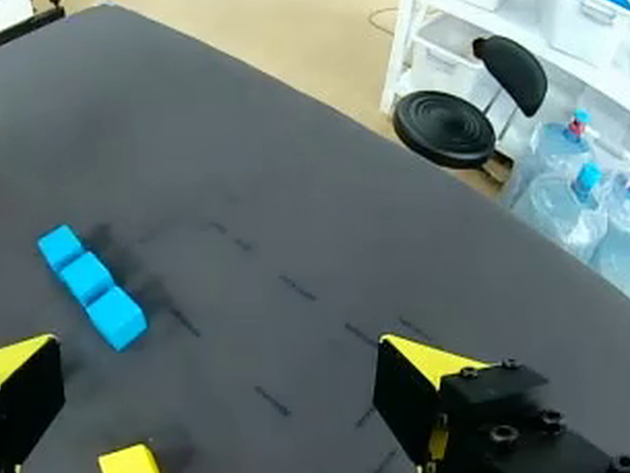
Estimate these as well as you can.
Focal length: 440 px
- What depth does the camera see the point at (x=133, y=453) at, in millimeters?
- 224 millimeters
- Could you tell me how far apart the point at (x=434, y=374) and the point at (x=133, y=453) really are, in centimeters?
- 21.3 centimeters
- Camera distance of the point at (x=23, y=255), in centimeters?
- 32.7 centimeters
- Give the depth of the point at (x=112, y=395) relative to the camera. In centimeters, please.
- 27.2 centimeters
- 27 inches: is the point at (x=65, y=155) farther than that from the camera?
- no
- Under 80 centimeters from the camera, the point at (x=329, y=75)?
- no
